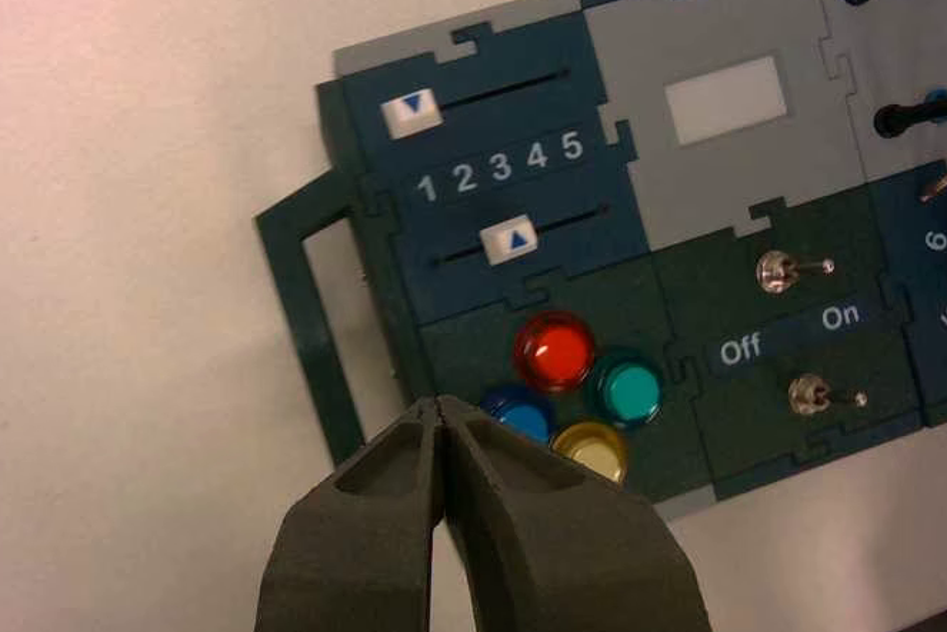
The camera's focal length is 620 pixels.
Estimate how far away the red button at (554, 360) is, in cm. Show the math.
Real size ≈ 3.2 cm
Edge pixels: (554, 310), (554, 393)
Apparent size = 393 − 310 = 83 px
Depth = focal length × real size / apparent size = 620 × 3.2 / 83 = 23.9 cm
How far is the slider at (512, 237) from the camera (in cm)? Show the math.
Real size ≈ 1.9 cm
Edge pixels: (485, 248), (534, 230)
Apparent size = √((534 − 485)² + (248 − 230)²) = 52 px
Depth = focal length × real size / apparent size = 620 × 1.9 / 52 = 22.7 cm
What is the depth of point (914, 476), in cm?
34.8
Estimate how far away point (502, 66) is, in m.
0.237
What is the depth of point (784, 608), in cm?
34.2
